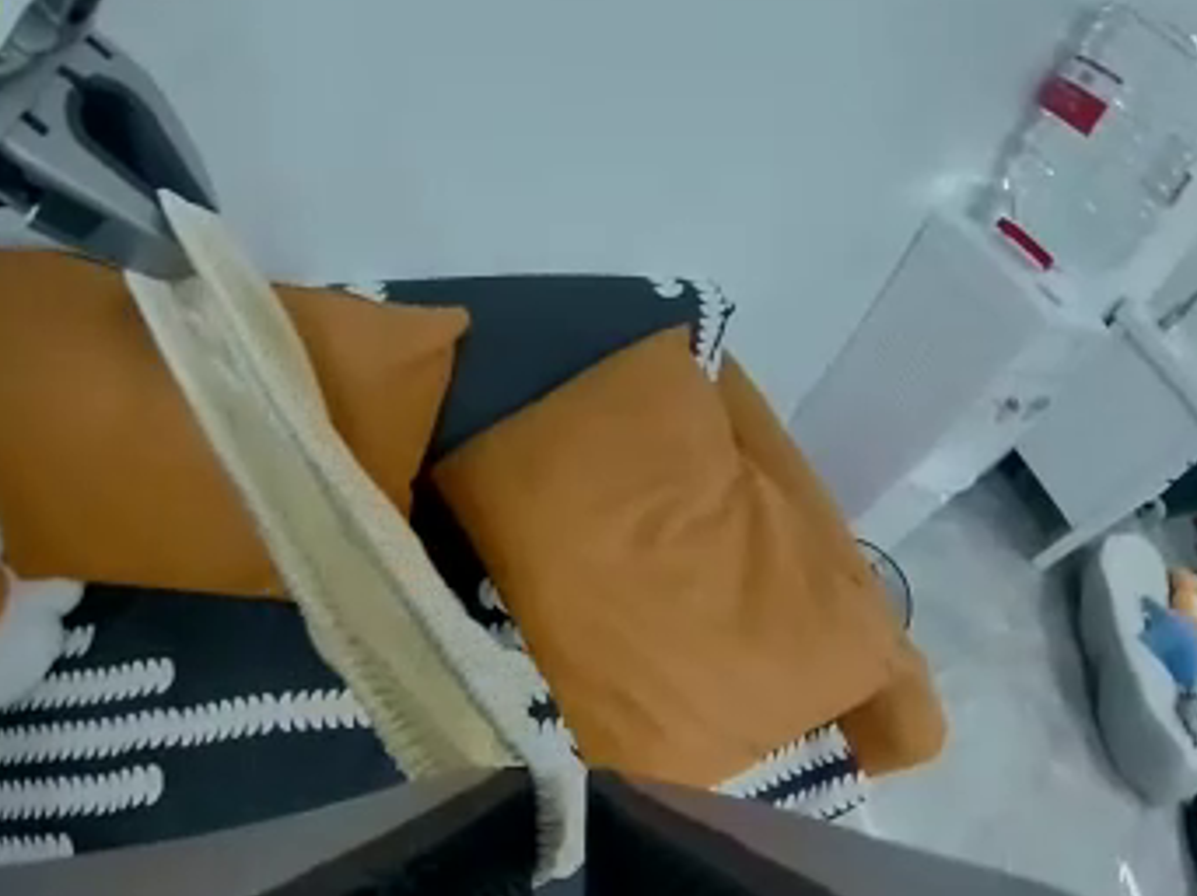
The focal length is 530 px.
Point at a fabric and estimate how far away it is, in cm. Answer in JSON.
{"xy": [694, 617], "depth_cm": 56.1}
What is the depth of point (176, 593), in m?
0.62
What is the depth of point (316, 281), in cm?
60.1
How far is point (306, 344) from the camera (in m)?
0.50
